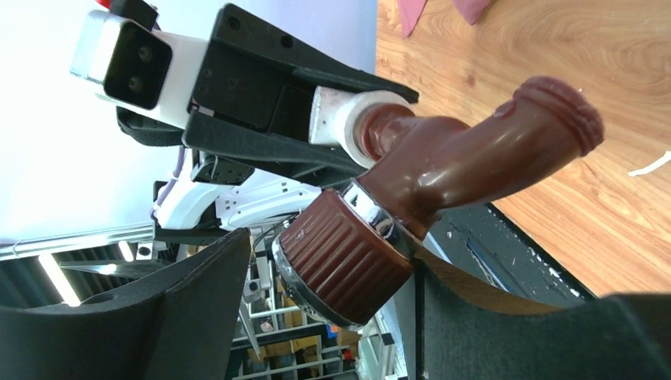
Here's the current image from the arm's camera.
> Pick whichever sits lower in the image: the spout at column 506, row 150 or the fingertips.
The fingertips
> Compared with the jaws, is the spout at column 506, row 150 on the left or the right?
Right
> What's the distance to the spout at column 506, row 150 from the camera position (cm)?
8.3 centimetres
